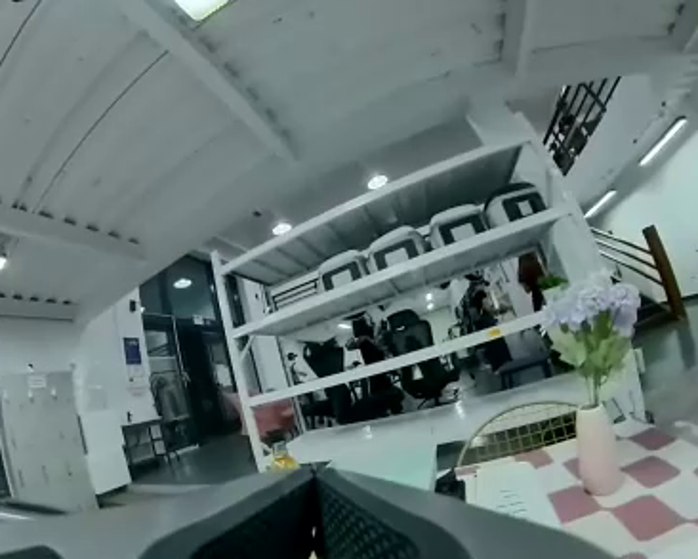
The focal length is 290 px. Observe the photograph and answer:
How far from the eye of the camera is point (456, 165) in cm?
143.0

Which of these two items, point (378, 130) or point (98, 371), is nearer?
point (378, 130)

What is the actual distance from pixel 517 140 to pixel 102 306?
4.57 meters

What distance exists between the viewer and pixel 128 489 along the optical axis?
2325mm

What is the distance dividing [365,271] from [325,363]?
4.353 feet

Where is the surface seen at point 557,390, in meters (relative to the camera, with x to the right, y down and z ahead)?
(1.095, 0.524, 1.257)

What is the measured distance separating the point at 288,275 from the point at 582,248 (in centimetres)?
195.5

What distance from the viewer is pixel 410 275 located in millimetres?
1533

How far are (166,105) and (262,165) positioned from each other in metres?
0.97

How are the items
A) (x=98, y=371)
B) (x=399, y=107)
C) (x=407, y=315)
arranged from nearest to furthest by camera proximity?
(x=399, y=107) → (x=407, y=315) → (x=98, y=371)

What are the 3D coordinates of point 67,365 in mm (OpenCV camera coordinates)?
(-3661, 963, 2645)

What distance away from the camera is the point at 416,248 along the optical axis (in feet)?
4.97

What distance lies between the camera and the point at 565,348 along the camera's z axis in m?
0.35

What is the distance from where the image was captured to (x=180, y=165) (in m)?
2.09

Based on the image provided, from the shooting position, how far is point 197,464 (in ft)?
10.29

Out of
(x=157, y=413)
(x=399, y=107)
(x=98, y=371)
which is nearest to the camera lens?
(x=399, y=107)

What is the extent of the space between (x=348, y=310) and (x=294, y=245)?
22.33 inches

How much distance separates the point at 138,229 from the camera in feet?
8.27

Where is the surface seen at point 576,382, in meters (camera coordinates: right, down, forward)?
(1.220, 0.488, 1.261)

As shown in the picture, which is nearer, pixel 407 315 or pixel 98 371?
pixel 407 315

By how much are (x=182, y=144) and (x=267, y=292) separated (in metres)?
1.34

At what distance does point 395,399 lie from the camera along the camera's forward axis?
2284mm

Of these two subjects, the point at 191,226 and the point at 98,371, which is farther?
the point at 98,371
